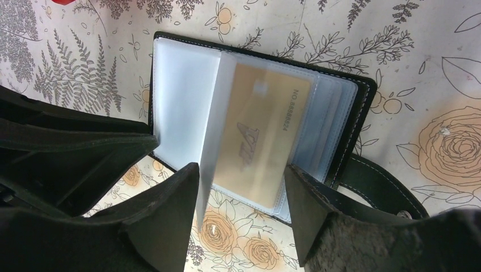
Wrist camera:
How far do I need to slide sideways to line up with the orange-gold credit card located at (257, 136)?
right: 1.1 cm
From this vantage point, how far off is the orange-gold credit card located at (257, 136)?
16.1 cm
